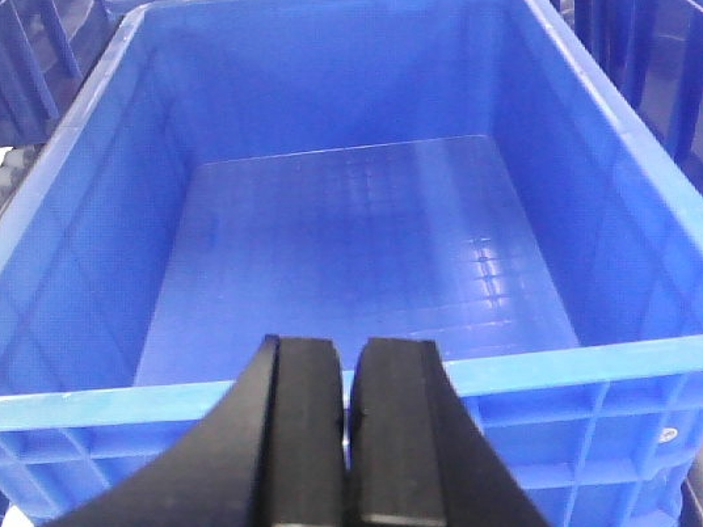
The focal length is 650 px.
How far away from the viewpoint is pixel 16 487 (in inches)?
10.63

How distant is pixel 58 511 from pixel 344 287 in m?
0.257

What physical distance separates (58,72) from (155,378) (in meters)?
0.472

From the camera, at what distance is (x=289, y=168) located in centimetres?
61.6

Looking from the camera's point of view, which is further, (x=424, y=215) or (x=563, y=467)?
(x=424, y=215)

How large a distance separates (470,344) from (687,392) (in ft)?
0.676

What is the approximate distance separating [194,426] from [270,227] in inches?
18.56

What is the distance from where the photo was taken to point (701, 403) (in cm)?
23.5

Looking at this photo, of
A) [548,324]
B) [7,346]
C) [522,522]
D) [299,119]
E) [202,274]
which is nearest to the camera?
[522,522]

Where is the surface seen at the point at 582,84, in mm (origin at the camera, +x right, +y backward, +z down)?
(132, -373, -102)

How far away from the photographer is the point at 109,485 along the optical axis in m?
0.266

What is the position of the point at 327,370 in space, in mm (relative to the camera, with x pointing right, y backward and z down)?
(-4, -109, 18)

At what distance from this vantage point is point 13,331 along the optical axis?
0.990 ft

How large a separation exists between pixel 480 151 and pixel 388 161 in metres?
0.085

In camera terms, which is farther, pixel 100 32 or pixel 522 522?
pixel 100 32

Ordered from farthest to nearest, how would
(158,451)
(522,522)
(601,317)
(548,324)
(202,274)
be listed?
1. (202,274)
2. (548,324)
3. (601,317)
4. (158,451)
5. (522,522)

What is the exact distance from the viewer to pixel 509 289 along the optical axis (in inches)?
18.43

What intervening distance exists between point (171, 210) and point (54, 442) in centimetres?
33.0

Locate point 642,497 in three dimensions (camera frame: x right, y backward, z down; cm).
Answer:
(12.3, -28.6, 10.0)

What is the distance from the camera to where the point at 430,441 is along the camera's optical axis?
0.091 m

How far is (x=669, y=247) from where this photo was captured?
285 mm

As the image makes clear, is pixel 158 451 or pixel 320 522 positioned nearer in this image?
pixel 320 522

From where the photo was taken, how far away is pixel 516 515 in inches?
3.08
